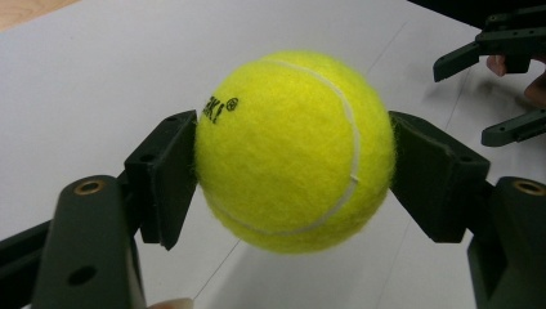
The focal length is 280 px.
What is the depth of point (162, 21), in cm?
30.5
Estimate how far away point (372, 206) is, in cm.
7.3
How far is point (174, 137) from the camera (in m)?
0.08
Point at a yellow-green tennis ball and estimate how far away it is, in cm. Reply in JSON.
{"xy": [294, 140], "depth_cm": 6.2}
